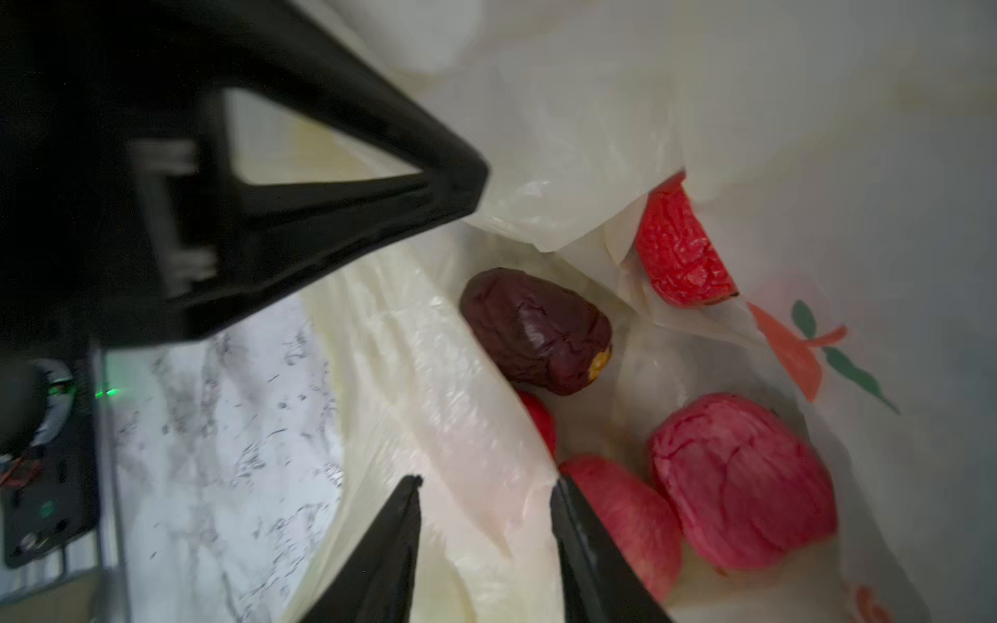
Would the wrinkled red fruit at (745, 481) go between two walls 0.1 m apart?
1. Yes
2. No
1
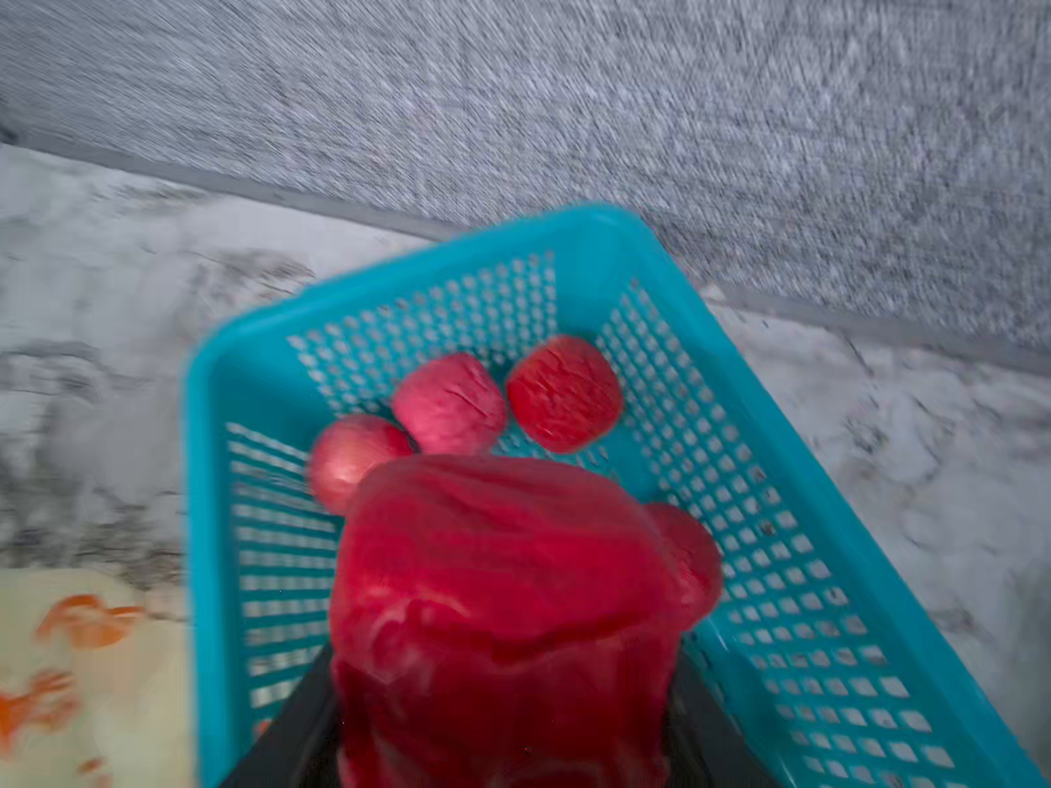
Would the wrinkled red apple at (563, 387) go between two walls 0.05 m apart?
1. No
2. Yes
1
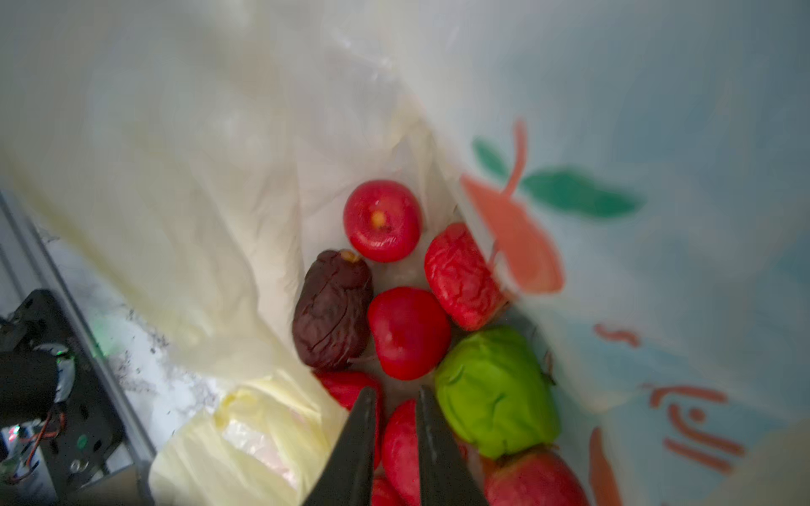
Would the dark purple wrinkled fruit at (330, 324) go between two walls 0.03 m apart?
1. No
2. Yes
1
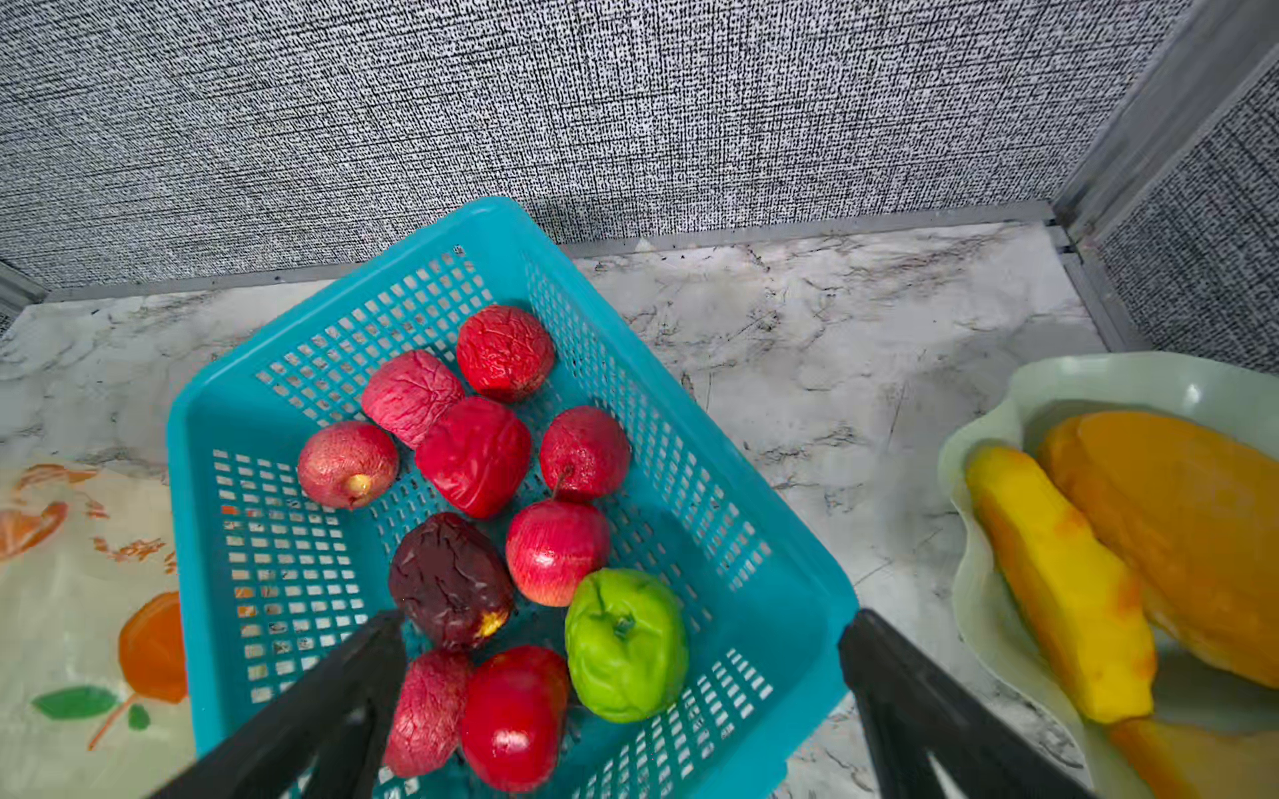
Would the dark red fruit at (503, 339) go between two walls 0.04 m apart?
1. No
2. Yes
1
